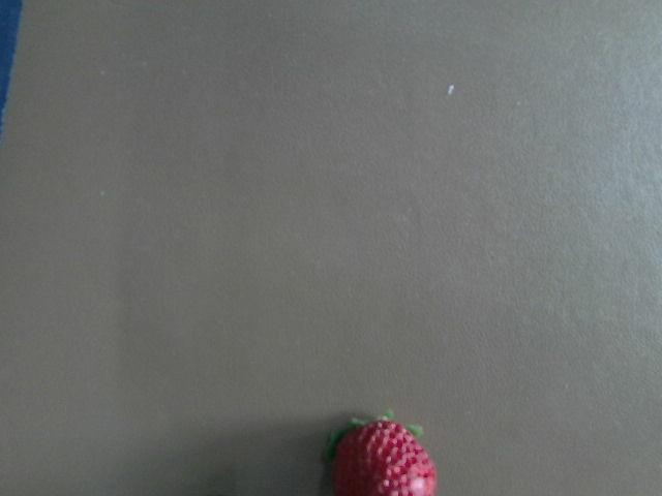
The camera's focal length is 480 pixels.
Query: How far away does the point at (609, 316) sit from the point where this was shot? Answer in a sentence.
Result: Measured from the camera, the point at (609, 316) is 15.8 centimeters away.
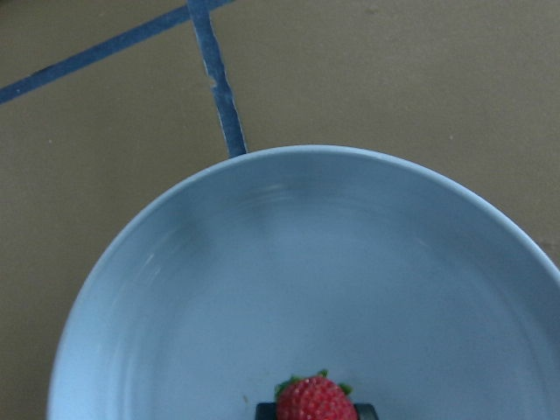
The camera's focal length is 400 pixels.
Query: How far away does the point at (544, 60) sit from the point where this was shot? Answer in a sentence.
Result: Measured from the camera, the point at (544, 60) is 16.7 centimeters away.
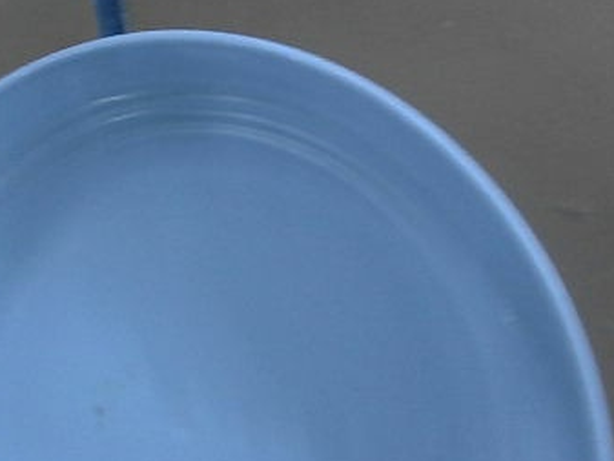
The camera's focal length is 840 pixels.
Query: How far away does the point at (556, 403) sit from the point where this was shot? Answer in a sentence.
Result: Measured from the camera, the point at (556, 403) is 19.8 centimeters away.
